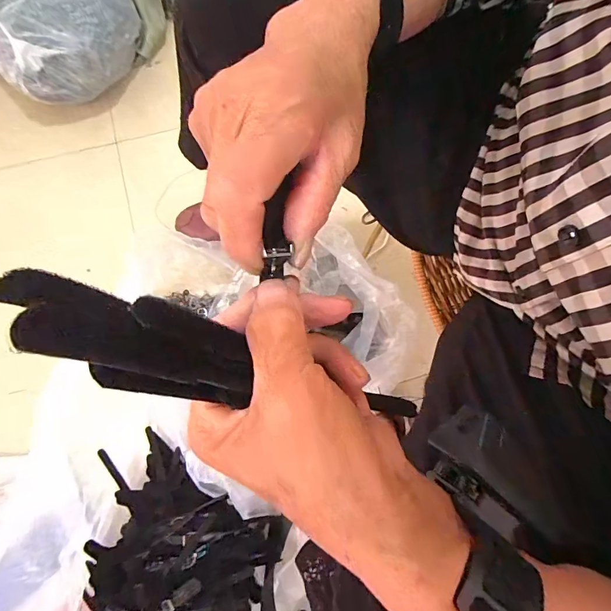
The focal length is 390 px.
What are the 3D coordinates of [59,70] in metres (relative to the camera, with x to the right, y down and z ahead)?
(-0.432, -0.416, 0.666)

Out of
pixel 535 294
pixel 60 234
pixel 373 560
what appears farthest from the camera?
pixel 60 234

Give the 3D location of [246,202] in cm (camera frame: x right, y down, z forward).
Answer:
(-2.1, -3.8, 13.7)

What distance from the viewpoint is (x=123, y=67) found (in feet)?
2.391

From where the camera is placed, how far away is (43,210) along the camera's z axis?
0.720 metres

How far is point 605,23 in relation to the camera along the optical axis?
0.190m

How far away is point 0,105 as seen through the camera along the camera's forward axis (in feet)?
2.561

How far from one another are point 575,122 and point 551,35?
0.060 m

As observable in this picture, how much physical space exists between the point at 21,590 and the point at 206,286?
20.03 inches

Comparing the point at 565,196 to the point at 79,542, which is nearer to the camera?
the point at 565,196

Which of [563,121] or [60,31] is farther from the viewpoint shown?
[60,31]

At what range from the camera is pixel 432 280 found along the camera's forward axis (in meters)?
0.428

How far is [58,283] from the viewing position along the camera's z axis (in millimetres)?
143

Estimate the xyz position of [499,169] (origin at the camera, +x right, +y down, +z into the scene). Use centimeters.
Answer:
(15.3, -10.9, 29.6)

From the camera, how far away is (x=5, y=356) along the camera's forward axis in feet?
2.219

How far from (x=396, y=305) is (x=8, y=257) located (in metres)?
0.680

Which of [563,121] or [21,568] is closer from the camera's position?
[563,121]

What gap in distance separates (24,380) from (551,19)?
0.823 m

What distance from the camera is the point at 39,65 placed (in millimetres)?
659

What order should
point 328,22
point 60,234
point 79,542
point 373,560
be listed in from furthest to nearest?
point 60,234 → point 79,542 → point 328,22 → point 373,560

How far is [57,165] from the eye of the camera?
0.746m

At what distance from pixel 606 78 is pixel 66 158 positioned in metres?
0.854

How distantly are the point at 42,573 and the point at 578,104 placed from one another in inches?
32.48
